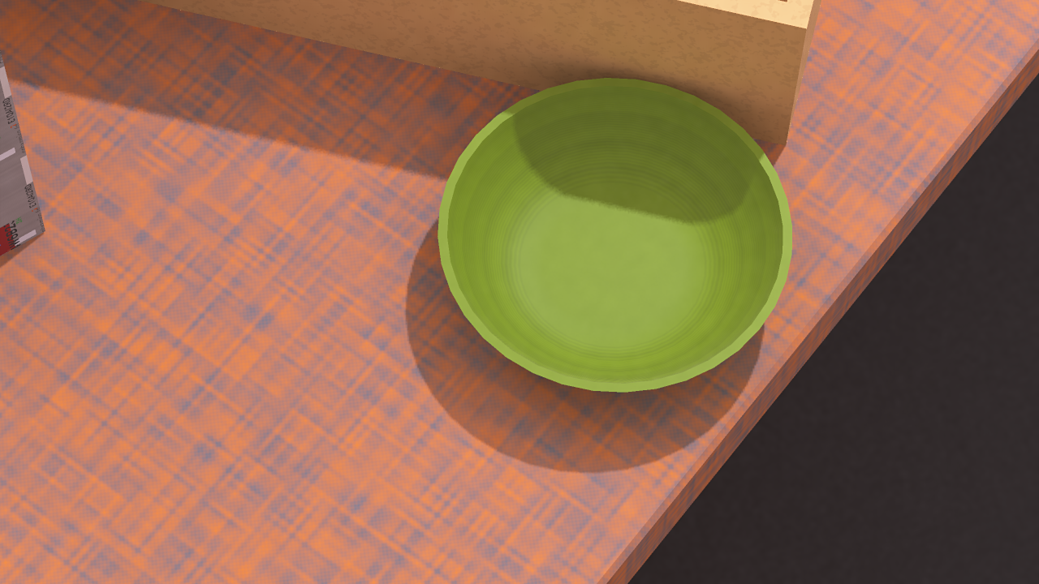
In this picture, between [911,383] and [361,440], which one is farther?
[911,383]

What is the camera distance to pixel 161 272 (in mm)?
1066

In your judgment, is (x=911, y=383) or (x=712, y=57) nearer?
(x=712, y=57)

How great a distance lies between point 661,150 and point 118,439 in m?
0.201

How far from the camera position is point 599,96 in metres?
1.071

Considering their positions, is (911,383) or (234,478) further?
(911,383)

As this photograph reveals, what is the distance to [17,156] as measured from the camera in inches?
40.27

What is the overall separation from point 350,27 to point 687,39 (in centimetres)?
12.0

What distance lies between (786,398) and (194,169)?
851 millimetres

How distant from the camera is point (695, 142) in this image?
1.072m

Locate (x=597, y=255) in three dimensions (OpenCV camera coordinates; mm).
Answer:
(26, -12, 1067)

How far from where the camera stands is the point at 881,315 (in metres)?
1.912

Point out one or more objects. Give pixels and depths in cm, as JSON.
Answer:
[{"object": "bowl", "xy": [614, 234], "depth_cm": 107.0}]

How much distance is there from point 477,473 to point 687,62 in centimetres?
15.0

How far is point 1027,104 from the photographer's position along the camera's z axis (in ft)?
6.487

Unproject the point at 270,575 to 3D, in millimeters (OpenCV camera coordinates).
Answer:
(-77, 88, 1019)

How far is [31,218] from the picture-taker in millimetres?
1059

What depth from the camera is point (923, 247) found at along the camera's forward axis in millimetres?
1933
